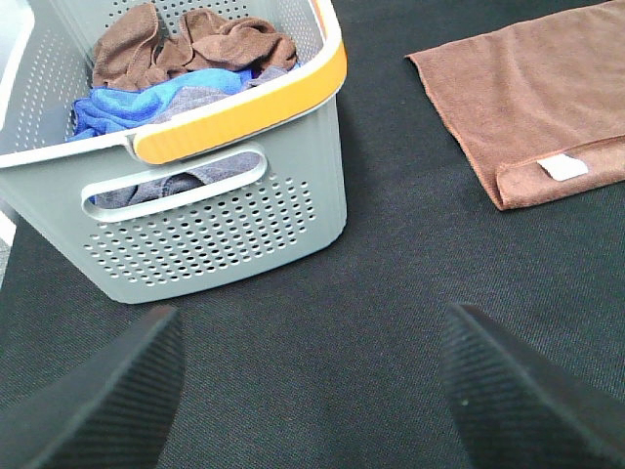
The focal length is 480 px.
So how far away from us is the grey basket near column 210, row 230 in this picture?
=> Around 14.4 inches.
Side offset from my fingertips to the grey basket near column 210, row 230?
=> I'd say 2.9 inches to the left.
